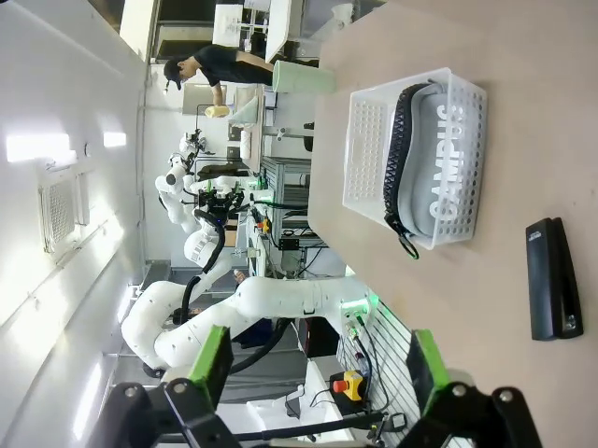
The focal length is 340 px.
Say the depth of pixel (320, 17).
About 6 ft

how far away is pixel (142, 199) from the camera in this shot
About 16 ft

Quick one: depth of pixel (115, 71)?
About 11 ft

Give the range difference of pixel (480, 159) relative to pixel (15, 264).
About -4 ft

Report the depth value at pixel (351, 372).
About 3 ft

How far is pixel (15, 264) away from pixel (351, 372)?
About 7 ft

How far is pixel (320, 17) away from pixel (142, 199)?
About 14 ft

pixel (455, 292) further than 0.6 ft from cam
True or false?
True

